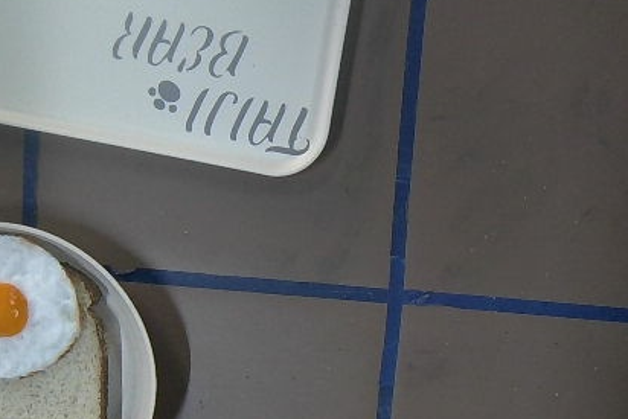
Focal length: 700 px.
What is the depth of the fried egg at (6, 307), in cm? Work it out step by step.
Real size: about 9.1 cm
Edge pixels: (6, 235), (6, 377)
Apparent size = 377 - 235 = 142 px
Distance from the camera = focal length * real size / apparent size = 700 * 9.1 / 142 = 44.9 cm
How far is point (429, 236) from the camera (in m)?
0.478
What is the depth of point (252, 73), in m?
0.458
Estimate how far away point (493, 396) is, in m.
0.494
